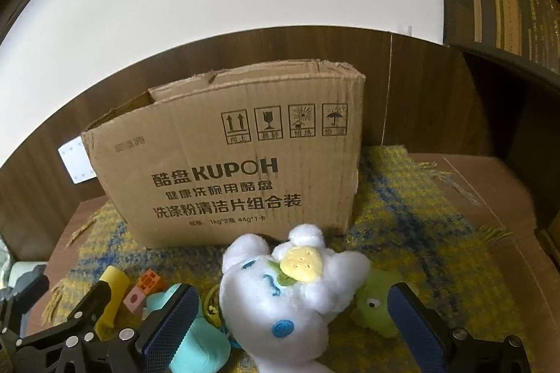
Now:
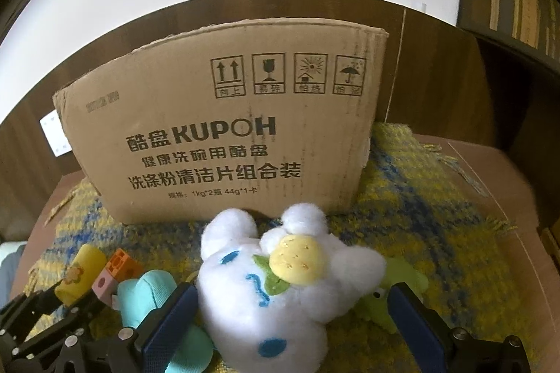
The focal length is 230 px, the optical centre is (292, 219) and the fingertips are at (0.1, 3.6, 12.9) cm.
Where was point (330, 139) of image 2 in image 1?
[323, 173]
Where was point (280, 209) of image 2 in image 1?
[286, 232]
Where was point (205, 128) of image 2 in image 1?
[219, 168]
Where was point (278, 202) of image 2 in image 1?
[284, 227]
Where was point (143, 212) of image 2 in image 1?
[166, 238]
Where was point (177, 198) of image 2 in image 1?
[196, 226]
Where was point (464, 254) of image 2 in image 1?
[455, 264]
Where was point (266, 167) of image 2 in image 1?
[272, 198]
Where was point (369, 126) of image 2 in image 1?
[355, 159]
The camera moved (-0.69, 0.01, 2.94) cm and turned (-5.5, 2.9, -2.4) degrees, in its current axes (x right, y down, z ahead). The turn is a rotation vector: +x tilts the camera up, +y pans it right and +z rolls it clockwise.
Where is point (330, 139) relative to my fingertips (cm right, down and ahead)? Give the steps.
Same point in image 1: (323, 173)
Lens distortion: too large to triangulate
Depth by eye ≈ 13.4 cm
Right of the camera ≈ 2.4 cm
Down from the camera ≈ -4.9 cm
From the fingertips = (right, down, depth) - fingertips = (2.4, -4.9, 13.4) - (0.1, 3.6, 12.9) = (2.3, -8.5, 0.5) cm
If I closed now, would that point be between the fingertips? no
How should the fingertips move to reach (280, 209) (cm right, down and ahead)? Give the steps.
Same point in image 1: (286, 232)
Lens distortion: small
Without the rotation = (286, 232) rotated by (5.5, -2.9, 2.4) degrees = (274, 209)
Shift in x = 274 - 280 = -6 px, too small to triangulate
Depth by eye ≈ 18.4 cm
Right of the camera = (x - centre x) * depth / focal length = (280 - 292) * 18.4 / 230 = -1.0 cm
Down from the camera = (y - centre y) * depth / focal length = (209 - 219) * 18.4 / 230 = -0.8 cm
From the fingertips = (right, down, depth) - fingertips = (-1.0, -0.8, 18.4) - (0.1, 3.6, 12.9) = (-1.1, -4.4, 5.5) cm
If I closed now, would that point be between the fingertips? no
